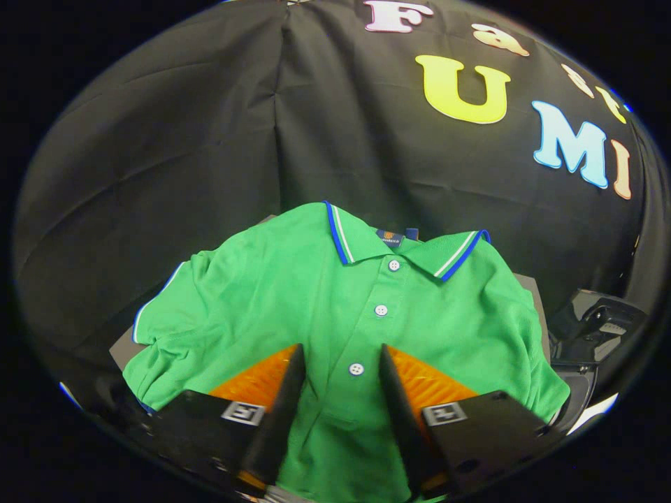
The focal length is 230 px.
Pixel (x=393, y=147) appears at a camera distance of 24.7 inches.
Pixel (x=384, y=138) sits 24.4 inches from the camera.
Looking through the camera, pixel (x=505, y=235) is about 24.6 inches away.
Between pixel (x=397, y=105) and pixel (x=461, y=198), the lens is nearest to pixel (x=397, y=105).
The photo places pixel (x=363, y=141) at a depth of 25.0 inches.
The range from the camera to pixel (x=414, y=123) is 22.2 inches.
